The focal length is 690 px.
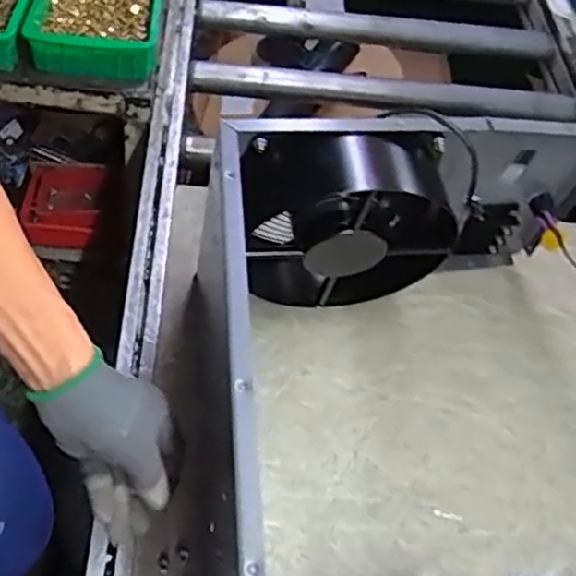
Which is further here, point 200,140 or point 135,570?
point 200,140

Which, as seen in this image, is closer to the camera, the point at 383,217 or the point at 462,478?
the point at 383,217

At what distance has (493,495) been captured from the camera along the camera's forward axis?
74.0 centimetres

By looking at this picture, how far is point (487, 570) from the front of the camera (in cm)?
70.5

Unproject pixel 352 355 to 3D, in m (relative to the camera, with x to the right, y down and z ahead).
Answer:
(0.063, 0.063, 0.779)

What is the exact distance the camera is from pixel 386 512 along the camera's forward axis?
2.335 feet

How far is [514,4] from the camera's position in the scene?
3.847ft

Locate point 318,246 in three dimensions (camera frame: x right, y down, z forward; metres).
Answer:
(0.025, -0.043, 0.641)

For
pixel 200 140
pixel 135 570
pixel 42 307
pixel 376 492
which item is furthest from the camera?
pixel 200 140

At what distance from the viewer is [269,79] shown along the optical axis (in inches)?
38.93

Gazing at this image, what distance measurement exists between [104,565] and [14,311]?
0.275m

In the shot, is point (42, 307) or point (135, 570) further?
point (135, 570)

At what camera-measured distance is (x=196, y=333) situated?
0.764m

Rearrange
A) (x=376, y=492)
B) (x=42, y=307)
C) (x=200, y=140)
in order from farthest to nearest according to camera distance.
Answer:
(x=200, y=140), (x=376, y=492), (x=42, y=307)

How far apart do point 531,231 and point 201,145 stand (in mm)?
408

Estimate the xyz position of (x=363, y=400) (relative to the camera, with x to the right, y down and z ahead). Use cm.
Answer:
(7.1, 10.5, 76.1)

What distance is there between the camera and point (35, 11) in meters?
0.886

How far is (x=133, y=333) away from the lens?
2.469 ft

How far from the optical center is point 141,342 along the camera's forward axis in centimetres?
75.4

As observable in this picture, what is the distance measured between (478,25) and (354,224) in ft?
2.181

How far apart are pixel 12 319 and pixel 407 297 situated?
0.462 metres

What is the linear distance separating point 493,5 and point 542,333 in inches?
25.09

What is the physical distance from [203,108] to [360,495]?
74.9cm
